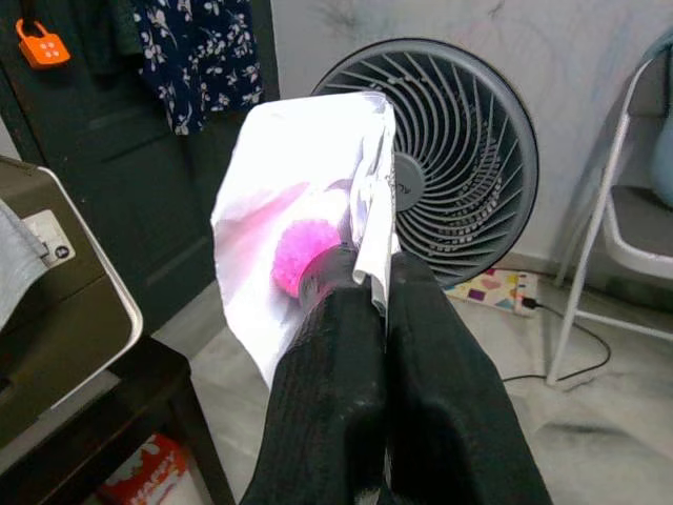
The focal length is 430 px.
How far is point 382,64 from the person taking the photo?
40.8 centimetres

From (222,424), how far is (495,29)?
1135mm

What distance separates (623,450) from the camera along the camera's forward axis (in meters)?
0.866

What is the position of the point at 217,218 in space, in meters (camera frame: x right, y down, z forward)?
(-0.032, -0.009, 0.115)

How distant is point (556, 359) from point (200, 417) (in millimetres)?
782

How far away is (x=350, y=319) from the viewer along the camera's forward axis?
0.064 metres

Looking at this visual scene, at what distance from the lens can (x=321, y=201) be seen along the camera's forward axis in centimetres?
11.8

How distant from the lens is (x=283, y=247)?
0.116m

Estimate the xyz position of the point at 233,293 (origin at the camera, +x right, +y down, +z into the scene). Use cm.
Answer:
(-2.7, 1.1, 11.5)

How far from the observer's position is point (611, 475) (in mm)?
835

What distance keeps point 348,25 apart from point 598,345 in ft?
3.547

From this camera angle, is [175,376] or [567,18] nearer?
[175,376]

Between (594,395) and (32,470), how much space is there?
104.1cm

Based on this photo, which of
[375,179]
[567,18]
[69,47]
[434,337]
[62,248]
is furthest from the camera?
[567,18]

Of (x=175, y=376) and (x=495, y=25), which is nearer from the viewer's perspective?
(x=175, y=376)

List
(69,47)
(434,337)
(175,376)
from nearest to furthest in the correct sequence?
(434,337) < (175,376) < (69,47)

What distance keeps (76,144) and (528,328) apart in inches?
45.20

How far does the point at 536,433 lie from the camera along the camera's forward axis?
900 mm

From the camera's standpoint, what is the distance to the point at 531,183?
38.6 centimetres

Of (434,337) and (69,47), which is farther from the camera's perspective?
(69,47)

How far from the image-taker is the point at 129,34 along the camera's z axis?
82.1 cm

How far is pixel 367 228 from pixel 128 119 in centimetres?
102.3

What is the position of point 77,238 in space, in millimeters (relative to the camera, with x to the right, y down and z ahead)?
(-250, -12, 416)
